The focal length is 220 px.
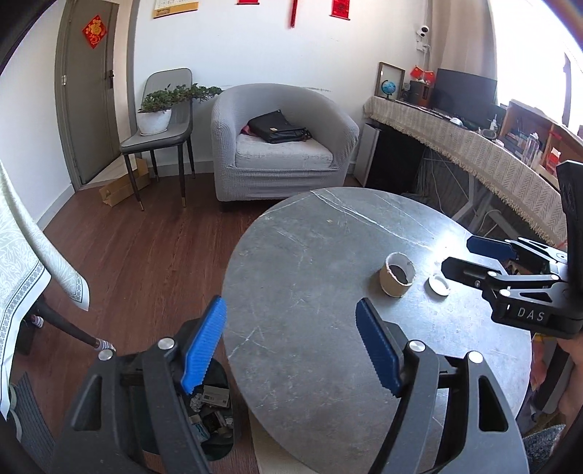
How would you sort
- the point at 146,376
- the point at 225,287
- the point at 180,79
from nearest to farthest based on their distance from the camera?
1. the point at 146,376
2. the point at 225,287
3. the point at 180,79

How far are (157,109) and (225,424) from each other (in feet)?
4.413

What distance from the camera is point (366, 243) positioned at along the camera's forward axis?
300mm

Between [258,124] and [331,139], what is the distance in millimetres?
435

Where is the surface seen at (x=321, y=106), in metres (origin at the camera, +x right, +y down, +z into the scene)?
(0.183, -0.765, 1.094)

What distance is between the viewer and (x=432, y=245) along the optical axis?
12.26 inches

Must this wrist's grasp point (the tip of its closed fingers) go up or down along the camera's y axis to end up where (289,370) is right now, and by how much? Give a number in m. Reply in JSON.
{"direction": "down", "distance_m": 0.072}

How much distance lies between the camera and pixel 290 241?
286 mm

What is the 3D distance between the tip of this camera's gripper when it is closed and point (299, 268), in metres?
0.125

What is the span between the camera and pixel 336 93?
1.339 meters

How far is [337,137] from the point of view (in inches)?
39.62

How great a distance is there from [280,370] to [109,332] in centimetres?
83.5

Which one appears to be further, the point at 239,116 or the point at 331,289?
the point at 239,116

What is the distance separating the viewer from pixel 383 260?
0.276 meters

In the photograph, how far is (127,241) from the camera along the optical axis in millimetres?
961

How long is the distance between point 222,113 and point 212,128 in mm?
86

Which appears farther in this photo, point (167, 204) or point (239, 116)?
point (167, 204)

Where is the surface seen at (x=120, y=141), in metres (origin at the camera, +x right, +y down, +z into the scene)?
(-2.017, -1.193, 1.895)

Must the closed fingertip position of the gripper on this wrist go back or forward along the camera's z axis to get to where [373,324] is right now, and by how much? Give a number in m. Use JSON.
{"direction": "back", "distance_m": 0.041}

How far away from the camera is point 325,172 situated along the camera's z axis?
1.084m

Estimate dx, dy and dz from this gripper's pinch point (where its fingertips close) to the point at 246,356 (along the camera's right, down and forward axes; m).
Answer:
(-0.036, 0.063, 0.040)

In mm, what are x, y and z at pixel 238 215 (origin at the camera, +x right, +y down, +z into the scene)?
(-276, -141, 1194)

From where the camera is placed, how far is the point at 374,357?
8.2 cm

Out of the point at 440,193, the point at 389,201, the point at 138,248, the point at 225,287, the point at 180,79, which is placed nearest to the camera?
the point at 225,287

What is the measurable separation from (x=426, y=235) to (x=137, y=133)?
1529mm

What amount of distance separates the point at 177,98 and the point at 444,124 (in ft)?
4.677
